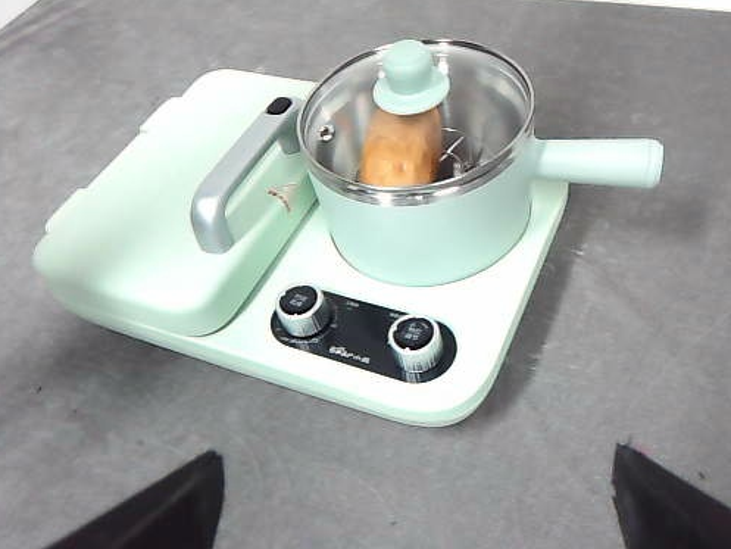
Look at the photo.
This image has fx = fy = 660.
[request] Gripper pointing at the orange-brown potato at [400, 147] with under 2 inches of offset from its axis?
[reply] yep
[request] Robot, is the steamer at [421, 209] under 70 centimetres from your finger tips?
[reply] yep
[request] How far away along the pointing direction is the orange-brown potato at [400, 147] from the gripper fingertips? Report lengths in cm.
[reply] around 33.5 centimetres
